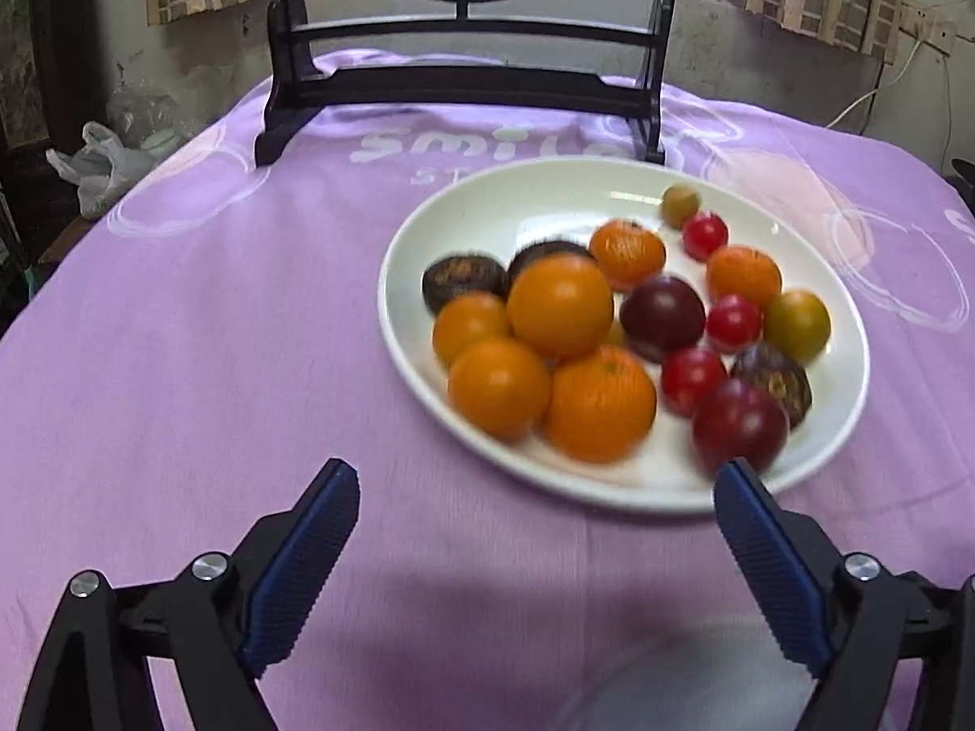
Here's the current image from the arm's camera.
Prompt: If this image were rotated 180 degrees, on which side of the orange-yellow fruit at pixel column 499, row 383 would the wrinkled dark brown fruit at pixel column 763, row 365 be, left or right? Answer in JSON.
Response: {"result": "left"}

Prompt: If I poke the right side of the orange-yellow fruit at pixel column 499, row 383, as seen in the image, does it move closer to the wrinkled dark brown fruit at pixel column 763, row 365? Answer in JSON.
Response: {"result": "no"}

